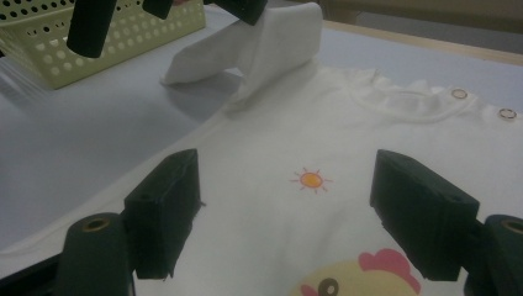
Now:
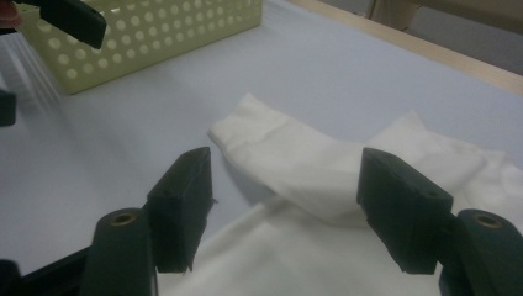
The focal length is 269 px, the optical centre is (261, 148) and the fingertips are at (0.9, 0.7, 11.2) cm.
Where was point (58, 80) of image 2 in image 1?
[44, 77]
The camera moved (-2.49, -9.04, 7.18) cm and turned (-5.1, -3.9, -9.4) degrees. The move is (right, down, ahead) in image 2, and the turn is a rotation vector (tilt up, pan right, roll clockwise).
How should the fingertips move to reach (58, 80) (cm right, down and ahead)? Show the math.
In image 1: (44, 77)
Lens distortion: small
With the camera's turn undone = (44, 77) rotated by (5.1, 3.9, 9.4) degrees = (82, 22)
Disparity in y = 22 − 80 = -58 px
Pixels from centre = 22 − 148 = -126 px
Depth = (focal length × move down − pixels from centre × move ahead) ÷ disparity = (269 × (-9.04) − (-126) × 7.18) ÷ (-58) = (-2431.76 − (-904.68)) ÷ (-58) = -1527.08 ÷ (-58) = 26.3 cm
Right of the camera ≈ -20.1 cm
Down from the camera ≈ -6.7 cm
Offset = (right, down, depth) − fingertips = (-20.1, -6.7, 26.3) − (0.9, 0.7, 11.2) = (-21.0, -7.4, 15.1) cm
Would closing now pinch that exact spot? no
